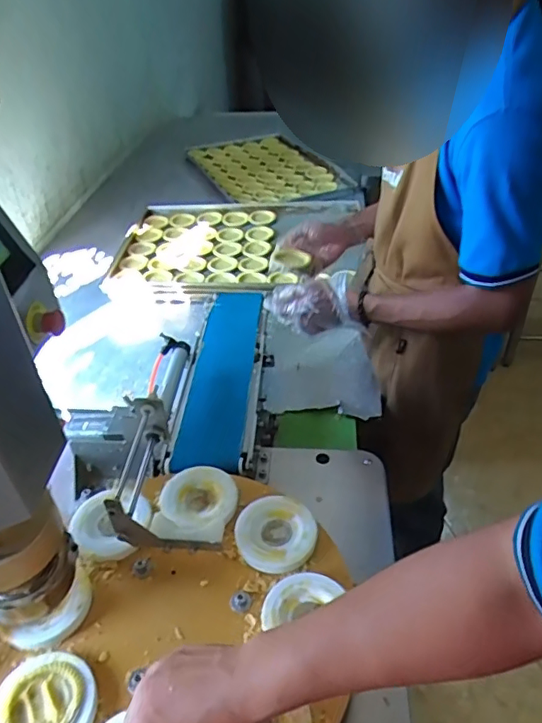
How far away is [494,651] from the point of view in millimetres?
371

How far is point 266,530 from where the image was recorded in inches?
26.45

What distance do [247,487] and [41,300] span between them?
1.225ft

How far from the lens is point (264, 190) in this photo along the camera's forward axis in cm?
160.4

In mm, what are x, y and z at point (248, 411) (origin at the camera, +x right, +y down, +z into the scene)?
(-35, 78, 853)

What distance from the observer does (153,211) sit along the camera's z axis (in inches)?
56.57

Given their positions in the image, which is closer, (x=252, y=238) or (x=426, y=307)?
(x=426, y=307)

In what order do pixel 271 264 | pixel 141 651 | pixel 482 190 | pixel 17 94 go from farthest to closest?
pixel 17 94, pixel 271 264, pixel 482 190, pixel 141 651

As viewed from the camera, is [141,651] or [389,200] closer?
[141,651]

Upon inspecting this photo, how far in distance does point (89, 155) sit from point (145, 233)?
39.3cm

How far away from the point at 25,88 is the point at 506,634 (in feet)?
4.695

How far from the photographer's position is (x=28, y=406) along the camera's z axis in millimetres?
449

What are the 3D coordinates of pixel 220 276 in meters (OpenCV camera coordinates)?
(-0.113, -0.190, 1.220)

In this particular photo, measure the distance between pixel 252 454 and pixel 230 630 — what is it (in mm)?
249

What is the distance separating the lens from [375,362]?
0.989 m

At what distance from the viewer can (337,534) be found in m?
0.786

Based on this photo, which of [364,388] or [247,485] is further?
[364,388]

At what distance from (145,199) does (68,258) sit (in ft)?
1.400

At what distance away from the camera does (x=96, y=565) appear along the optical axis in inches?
25.59

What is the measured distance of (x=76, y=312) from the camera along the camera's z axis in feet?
4.013

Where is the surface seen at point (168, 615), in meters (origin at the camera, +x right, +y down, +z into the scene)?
(-0.115, 0.283, 0.608)

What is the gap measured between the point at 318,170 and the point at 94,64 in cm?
69.0

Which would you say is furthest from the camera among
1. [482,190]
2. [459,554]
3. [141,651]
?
[482,190]
